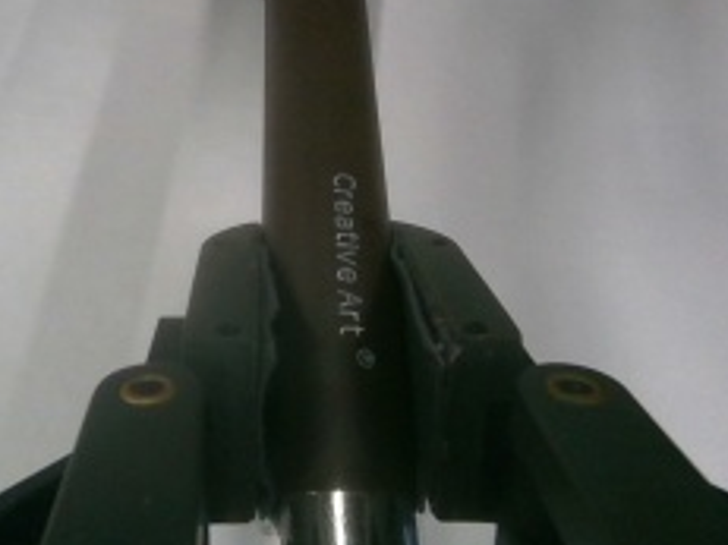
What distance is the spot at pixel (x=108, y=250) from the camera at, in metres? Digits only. 0.154
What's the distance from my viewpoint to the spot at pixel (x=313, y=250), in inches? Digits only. 3.2
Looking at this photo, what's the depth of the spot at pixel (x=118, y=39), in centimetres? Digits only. 17.6
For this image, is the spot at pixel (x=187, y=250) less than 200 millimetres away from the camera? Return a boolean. true
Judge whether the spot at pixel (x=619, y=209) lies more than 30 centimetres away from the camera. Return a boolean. false
